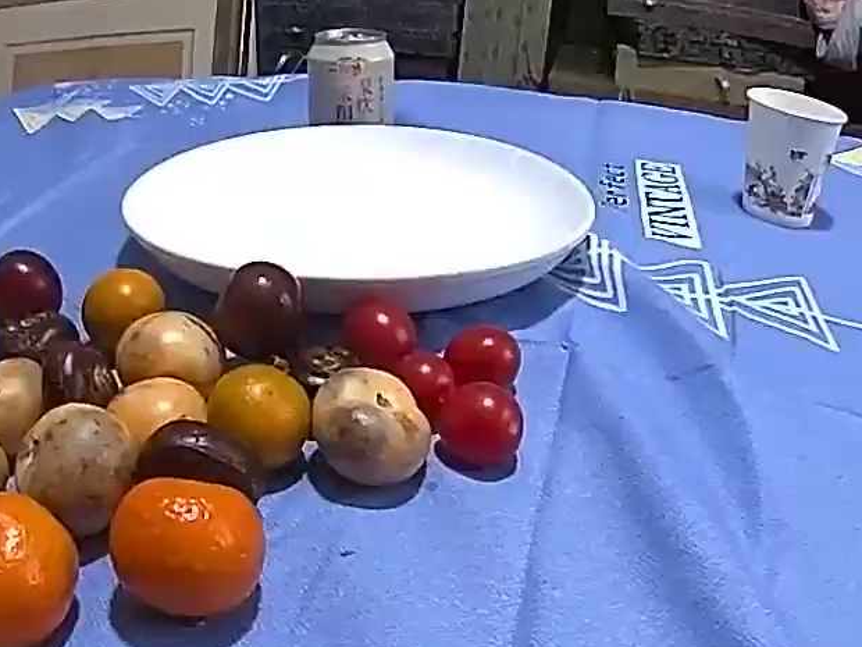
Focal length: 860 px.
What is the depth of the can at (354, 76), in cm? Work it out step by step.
Real size ≈ 6.4 cm
Edge pixels: (307, 76), (394, 76)
Apparent size = 394 − 307 = 87 px
Depth = focal length × real size ÷ apparent size = 860 × 6.4 ÷ 87 = 63.3 cm
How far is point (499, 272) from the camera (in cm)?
36.9
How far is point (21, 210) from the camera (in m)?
0.532
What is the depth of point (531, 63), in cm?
147.4
